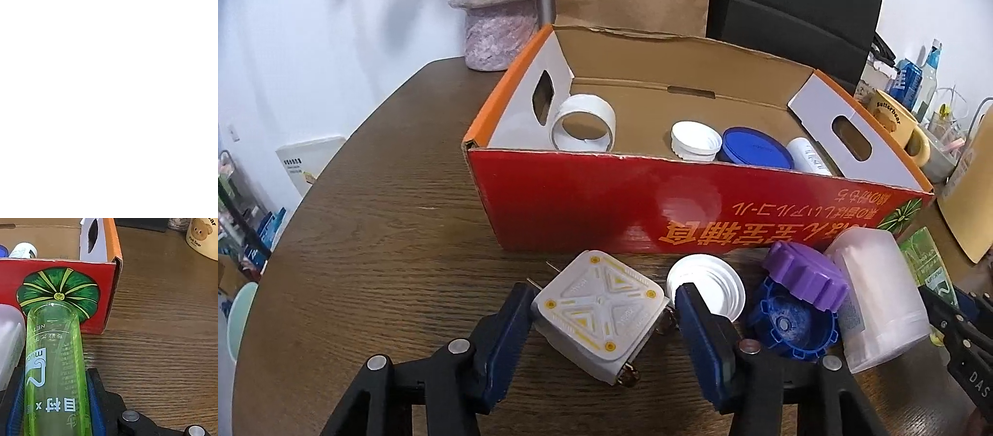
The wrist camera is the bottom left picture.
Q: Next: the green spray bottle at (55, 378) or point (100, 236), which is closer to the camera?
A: the green spray bottle at (55, 378)
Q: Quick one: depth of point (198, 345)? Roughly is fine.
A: about 20cm
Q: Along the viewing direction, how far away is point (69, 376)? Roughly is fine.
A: about 10cm
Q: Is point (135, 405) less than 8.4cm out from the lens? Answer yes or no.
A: no
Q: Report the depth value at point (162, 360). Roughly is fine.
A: about 18cm
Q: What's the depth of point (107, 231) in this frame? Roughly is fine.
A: about 18cm
